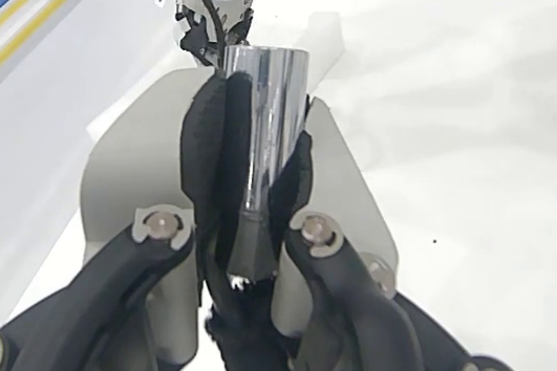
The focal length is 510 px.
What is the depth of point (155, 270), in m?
0.078
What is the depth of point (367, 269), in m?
0.086
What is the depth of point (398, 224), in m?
0.384
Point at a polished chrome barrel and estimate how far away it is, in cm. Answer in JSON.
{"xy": [271, 78], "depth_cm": 10.4}
